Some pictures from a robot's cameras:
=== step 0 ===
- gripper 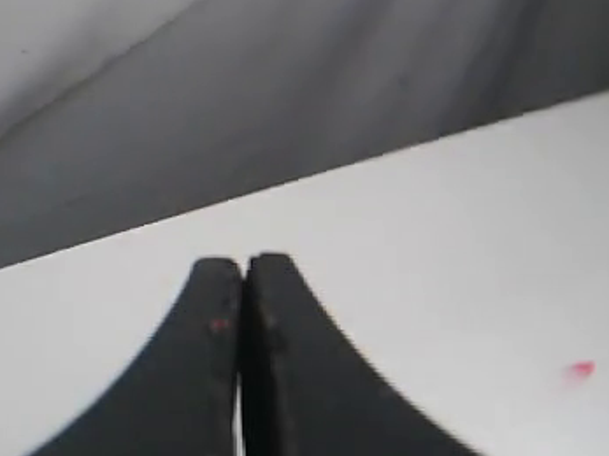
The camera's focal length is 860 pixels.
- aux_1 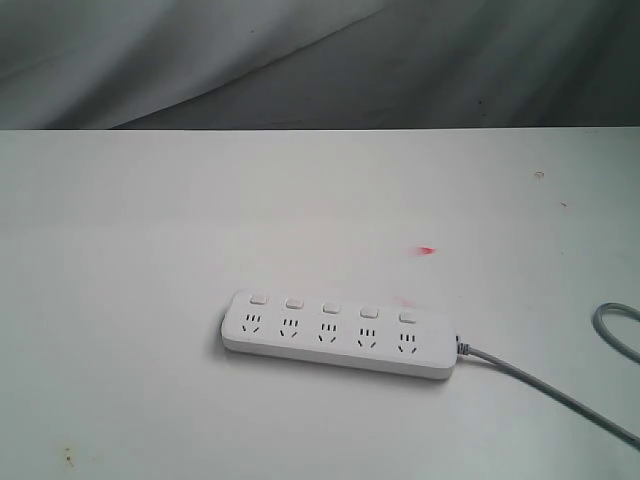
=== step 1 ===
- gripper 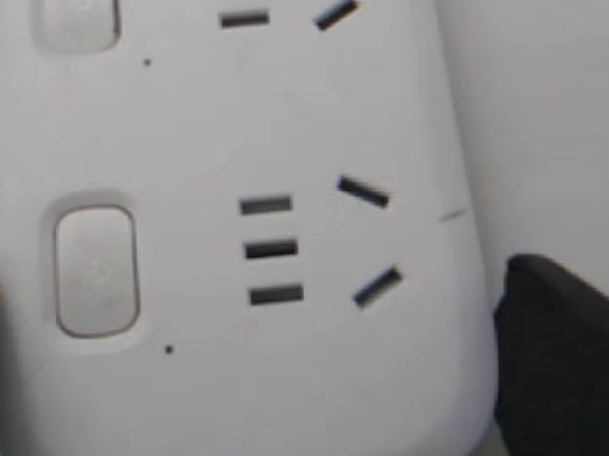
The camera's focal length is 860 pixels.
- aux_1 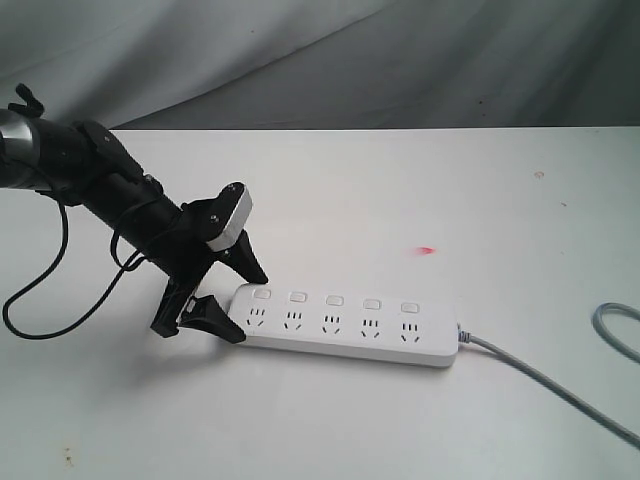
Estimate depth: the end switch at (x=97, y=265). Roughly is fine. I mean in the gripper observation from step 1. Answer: 113mm
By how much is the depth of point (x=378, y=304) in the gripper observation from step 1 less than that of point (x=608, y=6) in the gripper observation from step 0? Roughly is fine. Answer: 1156mm
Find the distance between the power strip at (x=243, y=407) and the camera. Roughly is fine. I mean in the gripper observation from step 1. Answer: 113mm
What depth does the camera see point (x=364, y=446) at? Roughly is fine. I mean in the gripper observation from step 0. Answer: 74mm
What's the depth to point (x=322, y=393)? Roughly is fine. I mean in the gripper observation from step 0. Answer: 83mm
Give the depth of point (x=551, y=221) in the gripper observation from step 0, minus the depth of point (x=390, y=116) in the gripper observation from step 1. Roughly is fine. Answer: 639mm
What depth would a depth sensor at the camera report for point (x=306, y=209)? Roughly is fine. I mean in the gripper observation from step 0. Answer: 789mm
